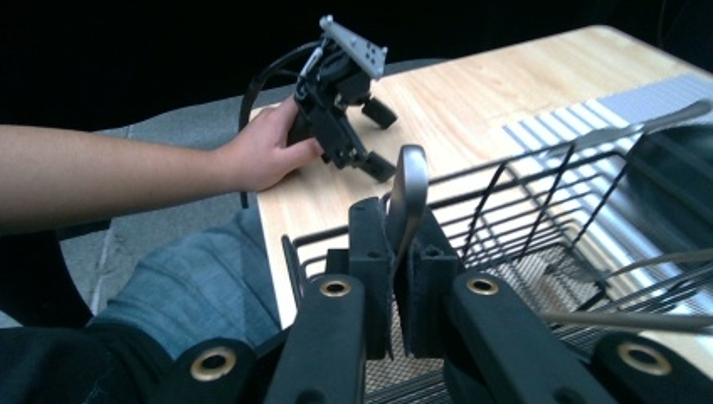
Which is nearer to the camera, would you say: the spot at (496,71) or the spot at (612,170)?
The spot at (612,170)

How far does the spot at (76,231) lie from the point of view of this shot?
Approx. 49.2in

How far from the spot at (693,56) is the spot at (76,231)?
Approx. 88.6in

